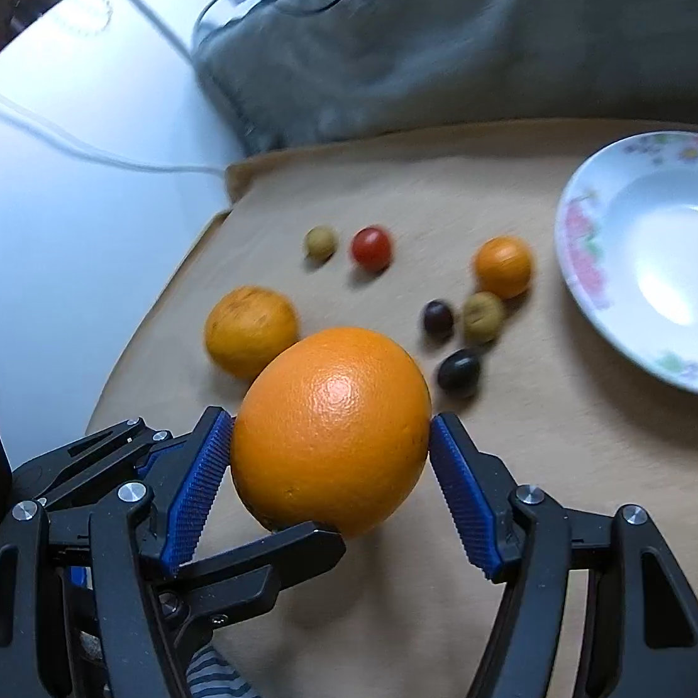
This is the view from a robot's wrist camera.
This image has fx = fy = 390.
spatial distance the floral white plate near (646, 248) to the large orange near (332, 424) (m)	0.204
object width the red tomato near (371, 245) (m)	0.030
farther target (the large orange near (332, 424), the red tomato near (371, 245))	red tomato
